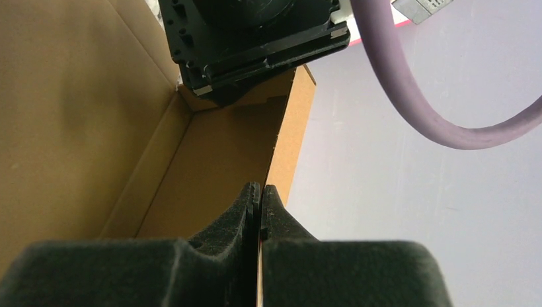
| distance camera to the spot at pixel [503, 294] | 46.1 centimetres |
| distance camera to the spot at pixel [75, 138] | 17.4 centimetres |
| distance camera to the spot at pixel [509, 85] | 44.7 centimetres |
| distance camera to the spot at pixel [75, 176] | 17.6 centimetres |
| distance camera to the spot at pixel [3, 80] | 15.1 centimetres |
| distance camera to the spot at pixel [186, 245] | 3.6 centimetres |
